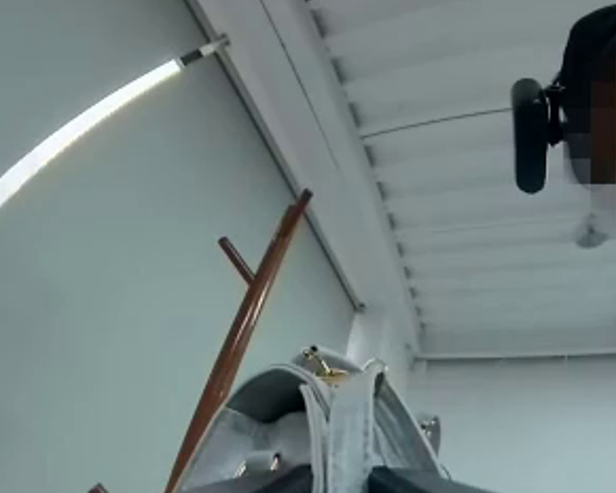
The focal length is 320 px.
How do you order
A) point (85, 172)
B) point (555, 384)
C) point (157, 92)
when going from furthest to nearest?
point (555, 384) > point (157, 92) > point (85, 172)

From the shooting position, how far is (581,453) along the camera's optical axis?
1613mm

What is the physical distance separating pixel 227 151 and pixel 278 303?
0.624 metres

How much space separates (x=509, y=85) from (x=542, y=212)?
0.818 metres

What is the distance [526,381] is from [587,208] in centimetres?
156.9

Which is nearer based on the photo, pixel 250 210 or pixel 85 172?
pixel 85 172

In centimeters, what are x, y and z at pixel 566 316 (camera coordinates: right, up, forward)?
(213.7, -49.3, 213.1)

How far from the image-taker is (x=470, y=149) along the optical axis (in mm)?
1642

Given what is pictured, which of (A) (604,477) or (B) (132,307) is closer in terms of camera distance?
(B) (132,307)

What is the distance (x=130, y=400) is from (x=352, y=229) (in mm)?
1464

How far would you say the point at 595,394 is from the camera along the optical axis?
1.872 meters

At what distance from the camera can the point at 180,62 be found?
3.235 ft

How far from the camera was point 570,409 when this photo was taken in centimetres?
188.8

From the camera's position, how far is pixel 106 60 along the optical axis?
744 mm

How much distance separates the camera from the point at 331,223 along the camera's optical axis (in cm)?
180.9

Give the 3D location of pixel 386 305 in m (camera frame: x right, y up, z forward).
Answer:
(0.558, -0.414, 2.200)

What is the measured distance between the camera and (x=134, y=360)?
2.277 feet

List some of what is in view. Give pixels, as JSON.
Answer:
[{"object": "coat rack", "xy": [244, 329]}, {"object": "backpack", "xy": [341, 477]}]
